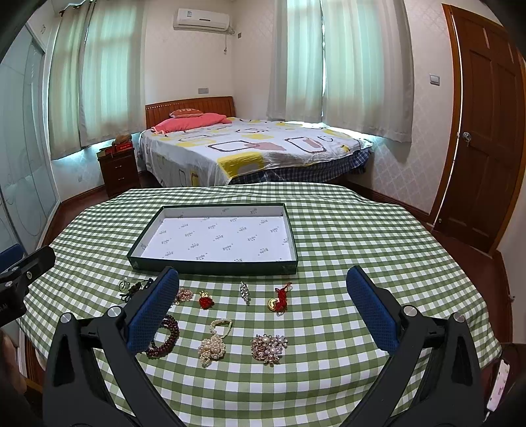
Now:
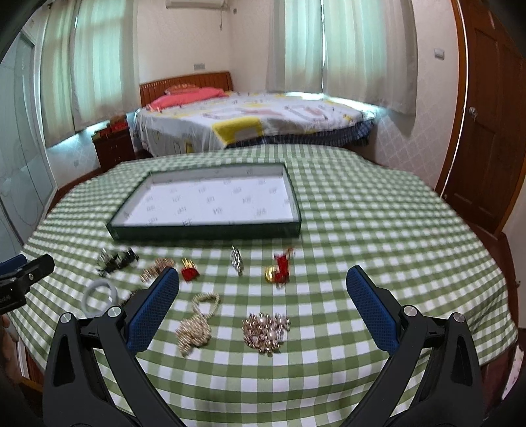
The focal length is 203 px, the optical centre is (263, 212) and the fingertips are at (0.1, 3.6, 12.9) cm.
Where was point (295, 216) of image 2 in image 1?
[293, 255]
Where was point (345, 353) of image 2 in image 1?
[329, 365]
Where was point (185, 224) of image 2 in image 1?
[199, 260]
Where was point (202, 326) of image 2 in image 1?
[219, 344]
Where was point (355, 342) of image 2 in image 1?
[338, 357]
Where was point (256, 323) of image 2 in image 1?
[261, 341]
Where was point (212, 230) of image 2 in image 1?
[223, 266]
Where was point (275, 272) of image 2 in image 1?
[276, 302]
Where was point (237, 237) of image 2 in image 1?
[244, 273]
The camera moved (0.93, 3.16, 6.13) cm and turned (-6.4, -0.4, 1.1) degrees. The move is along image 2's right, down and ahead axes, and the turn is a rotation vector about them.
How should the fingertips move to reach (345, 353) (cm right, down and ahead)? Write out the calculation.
In image 1: (329, 365)
Lens distortion: too large to triangulate
Depth ≈ 15.4 cm
Right of the camera ≈ 8.2 cm
Down from the camera ≈ 14.2 cm
From the fingertips = (right, down, depth) − fingertips = (8.2, 14.2, 15.4) − (0.1, 3.6, 12.9) = (8.1, 10.6, 2.5) cm
If I closed now, would that point be between the fingertips? no
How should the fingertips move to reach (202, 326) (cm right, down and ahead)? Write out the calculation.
In image 1: (219, 344)
Lens distortion: large, but it has little effect on this depth
Without the rotation = (219, 344) rotated by (6.4, 0.4, -1.1) degrees = (225, 314)
Shift in x = 225 − 202 = 23 px
Pixels from centre = 225 − 263 = -38 px
Depth = (focal length × move right − pixels from centre × move ahead) ÷ shift = (203 × 0.93 − (-38) × 6.13) ÷ 23 = (188.79 − (-232.94)) ÷ 23 = 421.73 ÷ 23 = 18.3 cm
Right of the camera ≈ -6.4 cm
Down from the camera ≈ 12.1 cm
From the fingertips = (right, down, depth) − fingertips = (-6.4, 12.1, 18.3) − (0.1, 3.6, 12.9) = (-6.5, 8.5, 5.4) cm
If I closed now, would that point be between the fingertips? no
